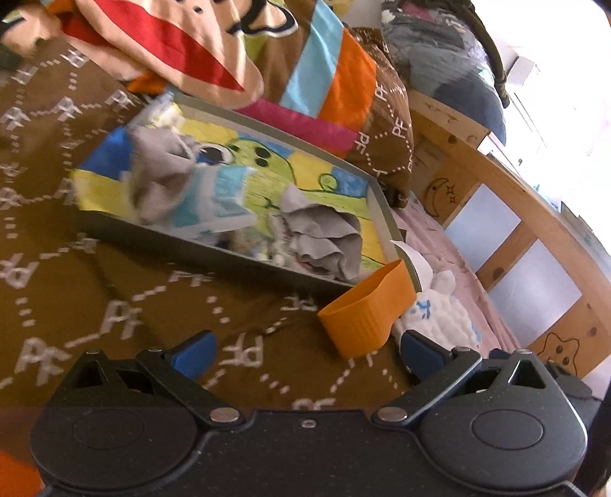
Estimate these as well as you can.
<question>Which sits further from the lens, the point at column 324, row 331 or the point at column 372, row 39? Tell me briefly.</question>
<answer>Farther: the point at column 372, row 39</answer>
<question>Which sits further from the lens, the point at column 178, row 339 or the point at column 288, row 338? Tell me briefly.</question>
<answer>Farther: the point at column 288, row 338</answer>
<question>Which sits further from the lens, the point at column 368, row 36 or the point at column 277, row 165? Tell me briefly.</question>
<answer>Farther: the point at column 368, row 36</answer>
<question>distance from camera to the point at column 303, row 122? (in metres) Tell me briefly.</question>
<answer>Roughly 0.383 m.</answer>
